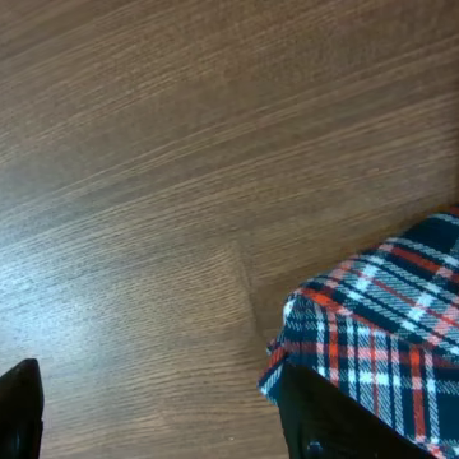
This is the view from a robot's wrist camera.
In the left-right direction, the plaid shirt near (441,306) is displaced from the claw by 5 in to the right.
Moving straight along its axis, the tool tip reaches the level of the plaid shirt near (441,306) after 3 in.
